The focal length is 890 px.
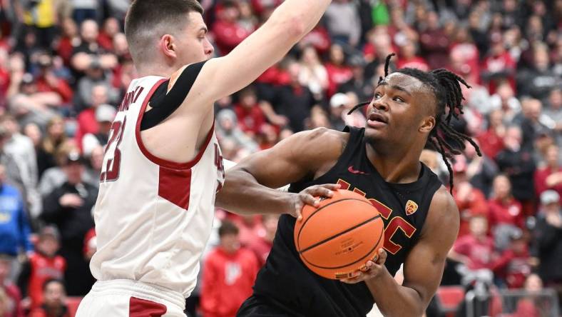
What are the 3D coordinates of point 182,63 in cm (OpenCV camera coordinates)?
(-41, -40, 375)

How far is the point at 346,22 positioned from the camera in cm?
1659

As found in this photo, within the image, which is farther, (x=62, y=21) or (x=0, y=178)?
(x=62, y=21)

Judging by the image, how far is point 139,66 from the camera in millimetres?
3793

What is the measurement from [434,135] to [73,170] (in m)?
5.57

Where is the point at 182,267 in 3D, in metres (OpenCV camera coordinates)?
(-0.40, 0.44, 3.59)

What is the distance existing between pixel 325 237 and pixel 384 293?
1.56ft

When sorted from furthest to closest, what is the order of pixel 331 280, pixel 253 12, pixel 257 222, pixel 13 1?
pixel 253 12, pixel 13 1, pixel 257 222, pixel 331 280

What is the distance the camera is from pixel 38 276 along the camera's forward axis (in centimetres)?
868

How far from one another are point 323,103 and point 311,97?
0.35 metres

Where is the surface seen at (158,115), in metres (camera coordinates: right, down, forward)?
(-0.48, -0.17, 3.49)

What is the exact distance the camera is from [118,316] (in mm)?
3529

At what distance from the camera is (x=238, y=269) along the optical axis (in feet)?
30.1

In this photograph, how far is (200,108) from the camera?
3.46 meters

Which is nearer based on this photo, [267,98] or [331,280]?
[331,280]

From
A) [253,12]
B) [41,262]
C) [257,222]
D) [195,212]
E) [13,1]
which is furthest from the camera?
[253,12]

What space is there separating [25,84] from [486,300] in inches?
248

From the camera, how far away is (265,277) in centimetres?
435

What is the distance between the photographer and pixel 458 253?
35.8 ft

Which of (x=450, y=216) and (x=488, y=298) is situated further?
(x=488, y=298)

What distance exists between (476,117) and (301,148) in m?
11.3

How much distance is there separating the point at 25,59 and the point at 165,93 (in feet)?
30.9

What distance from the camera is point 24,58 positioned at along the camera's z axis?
12.3m
